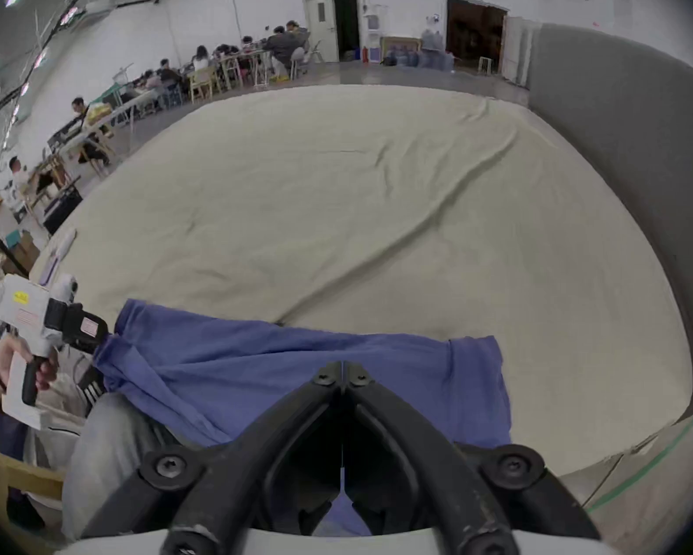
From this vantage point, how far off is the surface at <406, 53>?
Approximately 400.3 centimeters

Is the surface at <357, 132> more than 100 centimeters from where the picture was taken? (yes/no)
No

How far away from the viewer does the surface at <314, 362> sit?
Approximately 24.9 centimeters

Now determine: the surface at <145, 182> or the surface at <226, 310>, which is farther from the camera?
The surface at <145, 182>

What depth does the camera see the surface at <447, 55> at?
Approximately 372.1 centimeters

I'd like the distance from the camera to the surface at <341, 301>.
Approximately 31.3 centimeters

